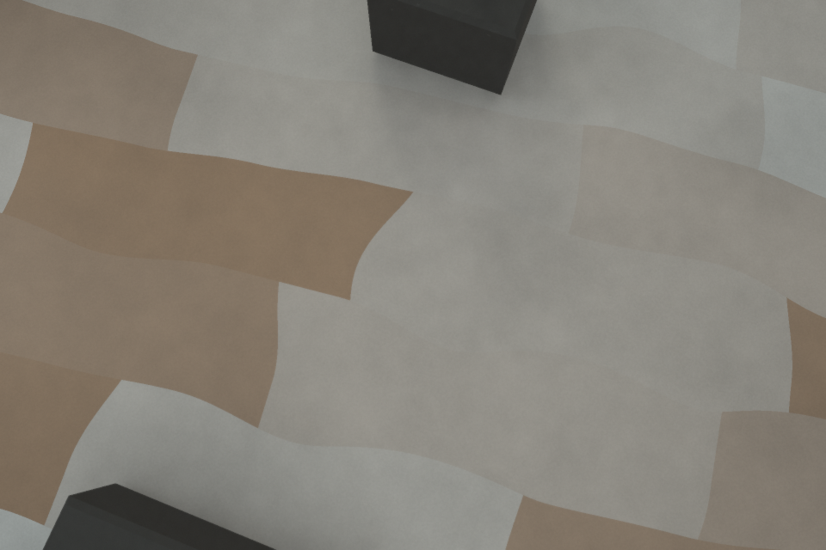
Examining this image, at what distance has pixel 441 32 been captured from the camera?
0.218 m

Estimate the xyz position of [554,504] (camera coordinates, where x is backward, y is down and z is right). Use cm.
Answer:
(-21.0, 8.2, 5.1)

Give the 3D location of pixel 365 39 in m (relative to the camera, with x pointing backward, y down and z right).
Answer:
(-0.251, -0.101, -0.020)

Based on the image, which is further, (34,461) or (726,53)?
(726,53)

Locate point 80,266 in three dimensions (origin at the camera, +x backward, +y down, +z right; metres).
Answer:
(-0.228, -0.003, -0.130)

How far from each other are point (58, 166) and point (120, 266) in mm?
51

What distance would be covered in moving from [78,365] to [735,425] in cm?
24.6

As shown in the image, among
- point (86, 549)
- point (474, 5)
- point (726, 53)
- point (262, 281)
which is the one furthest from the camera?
point (726, 53)

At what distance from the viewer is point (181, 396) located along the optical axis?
218mm

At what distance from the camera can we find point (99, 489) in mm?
196

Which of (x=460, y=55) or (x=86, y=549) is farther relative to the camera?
(x=460, y=55)

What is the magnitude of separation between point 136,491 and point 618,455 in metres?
0.174

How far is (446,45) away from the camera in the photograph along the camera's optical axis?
224 mm

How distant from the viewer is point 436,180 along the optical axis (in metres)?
0.237

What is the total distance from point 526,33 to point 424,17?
60mm

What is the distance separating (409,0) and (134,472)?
0.197 m

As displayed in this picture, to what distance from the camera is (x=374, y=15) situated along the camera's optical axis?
0.731 feet

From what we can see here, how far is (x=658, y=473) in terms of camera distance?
21.2 cm

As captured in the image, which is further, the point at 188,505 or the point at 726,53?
the point at 726,53

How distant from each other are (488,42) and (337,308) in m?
0.113

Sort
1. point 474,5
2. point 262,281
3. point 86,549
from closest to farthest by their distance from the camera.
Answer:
1. point 86,549
2. point 474,5
3. point 262,281

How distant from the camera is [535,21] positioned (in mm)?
253

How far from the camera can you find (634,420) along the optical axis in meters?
0.216
